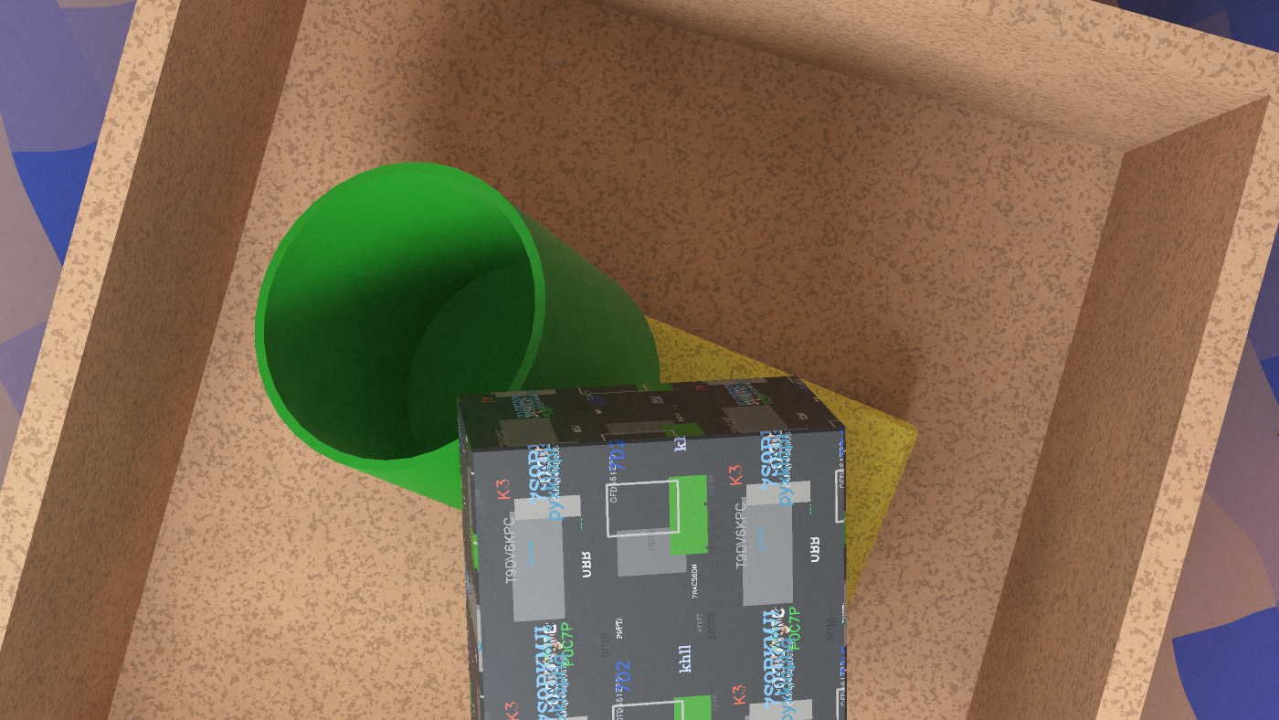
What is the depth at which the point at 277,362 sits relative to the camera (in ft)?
2.034

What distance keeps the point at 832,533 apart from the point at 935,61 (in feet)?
0.581

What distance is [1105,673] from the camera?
563mm

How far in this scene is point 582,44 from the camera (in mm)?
726

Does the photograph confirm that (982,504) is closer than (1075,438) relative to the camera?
No

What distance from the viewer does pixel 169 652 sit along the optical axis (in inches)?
28.62

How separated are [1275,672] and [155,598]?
1.242ft

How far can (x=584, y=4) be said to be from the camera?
0.726m

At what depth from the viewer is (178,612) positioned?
0.727 meters

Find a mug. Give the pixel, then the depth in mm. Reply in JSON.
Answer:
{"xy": [429, 320], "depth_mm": 710}

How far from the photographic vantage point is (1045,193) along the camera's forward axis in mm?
727

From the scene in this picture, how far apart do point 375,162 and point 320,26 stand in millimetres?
49

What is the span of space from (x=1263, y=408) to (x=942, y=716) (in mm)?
150

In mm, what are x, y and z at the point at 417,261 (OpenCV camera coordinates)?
(-70, -31, 678)

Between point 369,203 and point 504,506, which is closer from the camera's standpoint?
point 504,506

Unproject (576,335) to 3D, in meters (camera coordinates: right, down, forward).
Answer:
(-0.018, -0.007, 0.613)

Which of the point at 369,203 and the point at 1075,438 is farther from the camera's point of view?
the point at 1075,438

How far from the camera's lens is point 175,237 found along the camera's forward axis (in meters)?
0.629
